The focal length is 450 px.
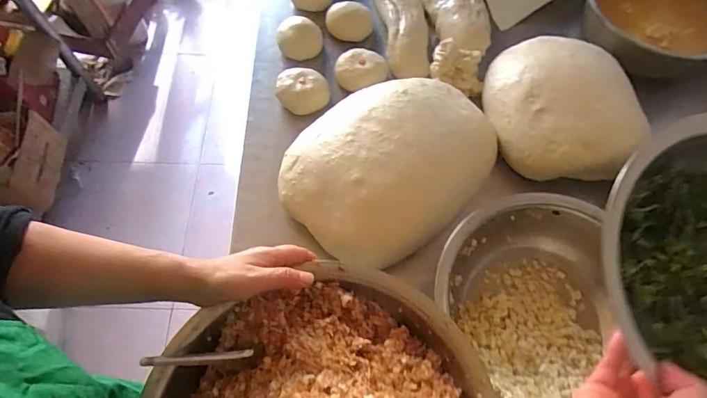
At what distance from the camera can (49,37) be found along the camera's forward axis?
4.812 feet

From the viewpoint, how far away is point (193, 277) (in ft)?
1.450

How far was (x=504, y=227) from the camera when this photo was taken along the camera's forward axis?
1.921 ft

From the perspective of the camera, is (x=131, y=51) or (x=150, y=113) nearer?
(x=150, y=113)

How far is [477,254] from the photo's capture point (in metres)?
0.580

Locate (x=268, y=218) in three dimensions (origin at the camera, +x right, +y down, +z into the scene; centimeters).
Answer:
(-11.9, 2.7, 63.7)

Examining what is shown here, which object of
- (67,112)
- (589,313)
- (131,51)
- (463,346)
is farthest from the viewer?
(131,51)

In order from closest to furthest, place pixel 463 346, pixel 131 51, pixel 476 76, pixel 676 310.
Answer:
pixel 676 310 → pixel 463 346 → pixel 476 76 → pixel 131 51

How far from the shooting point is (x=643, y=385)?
33.8 cm

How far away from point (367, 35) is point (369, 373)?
570 mm

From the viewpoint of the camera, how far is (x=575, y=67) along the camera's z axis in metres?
0.652

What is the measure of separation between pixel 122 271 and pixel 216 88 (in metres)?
1.561

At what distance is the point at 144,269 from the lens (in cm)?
43.6

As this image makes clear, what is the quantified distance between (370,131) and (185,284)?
29.0 centimetres

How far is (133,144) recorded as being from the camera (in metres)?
1.734

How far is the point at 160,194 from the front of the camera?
1.634 metres

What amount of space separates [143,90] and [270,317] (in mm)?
1609

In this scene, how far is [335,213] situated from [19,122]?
117.0 centimetres

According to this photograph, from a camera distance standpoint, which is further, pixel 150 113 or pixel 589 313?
pixel 150 113

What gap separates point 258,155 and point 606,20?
1.990 ft

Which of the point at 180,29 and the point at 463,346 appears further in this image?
the point at 180,29

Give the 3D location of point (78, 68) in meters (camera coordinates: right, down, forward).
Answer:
(-0.980, -0.465, 1.608)

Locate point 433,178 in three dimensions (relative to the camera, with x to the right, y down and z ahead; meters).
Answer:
(0.103, -0.026, 0.581)
